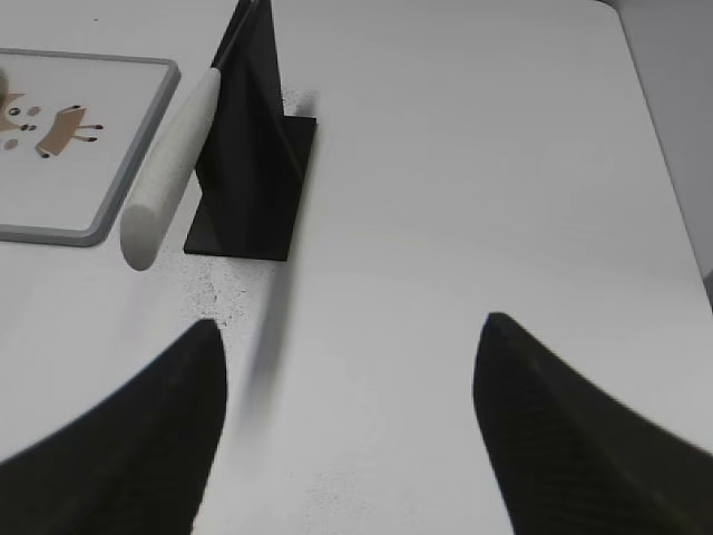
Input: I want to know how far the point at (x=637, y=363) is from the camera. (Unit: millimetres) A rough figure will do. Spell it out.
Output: Three hundred fifty-nine millimetres
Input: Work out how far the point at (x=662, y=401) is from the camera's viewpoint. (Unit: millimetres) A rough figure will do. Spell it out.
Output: Three hundred forty-five millimetres
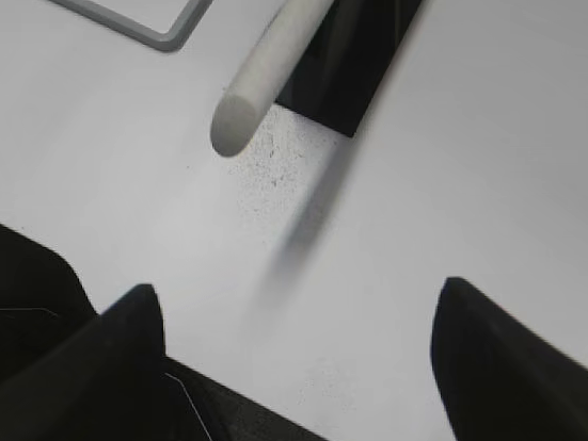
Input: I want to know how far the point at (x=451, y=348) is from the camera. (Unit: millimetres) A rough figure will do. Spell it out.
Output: One hundred nine millimetres
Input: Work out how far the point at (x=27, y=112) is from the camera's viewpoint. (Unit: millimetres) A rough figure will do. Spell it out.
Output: Three hundred sixty-two millimetres
